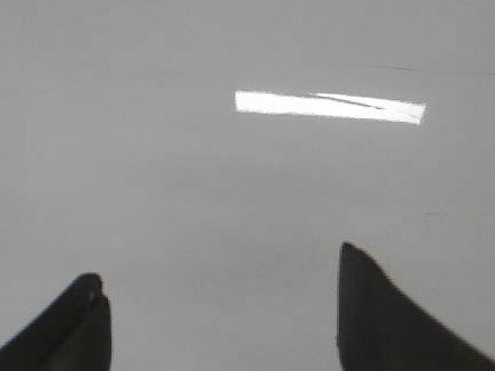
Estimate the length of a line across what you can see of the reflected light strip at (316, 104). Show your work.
Real span ≈ 12.9 cm
Edges: (235, 99), (424, 112)
Span in pixels = sqrt((424 - 235)^2 + (112 - 99)^2) = 189 px
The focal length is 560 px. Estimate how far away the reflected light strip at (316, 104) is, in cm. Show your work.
Depth = focal length * real span / span in pixels = 560 * 12.9 / 189 = 38.2 cm
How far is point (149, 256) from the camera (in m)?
0.411
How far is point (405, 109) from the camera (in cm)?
38.5
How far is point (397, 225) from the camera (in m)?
0.387
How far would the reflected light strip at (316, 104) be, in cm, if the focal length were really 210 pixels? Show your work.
Depth = focal length * real span / span in pixels = 210 * 12.9 / 189 = 14.3 cm
